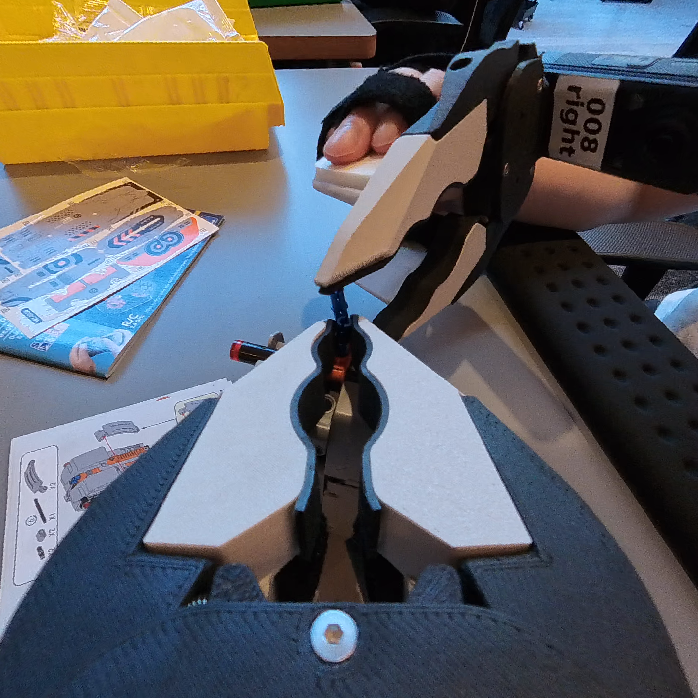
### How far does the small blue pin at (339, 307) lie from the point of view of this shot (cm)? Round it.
14 cm.

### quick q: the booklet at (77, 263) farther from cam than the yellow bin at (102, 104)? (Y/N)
N.

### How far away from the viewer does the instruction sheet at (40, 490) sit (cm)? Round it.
Approximately 21 cm.

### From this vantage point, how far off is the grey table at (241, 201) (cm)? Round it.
Depth: 39 cm.

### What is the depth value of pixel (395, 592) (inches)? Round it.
The camera is 8 in from pixel (395, 592).

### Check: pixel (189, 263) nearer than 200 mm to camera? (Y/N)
N.

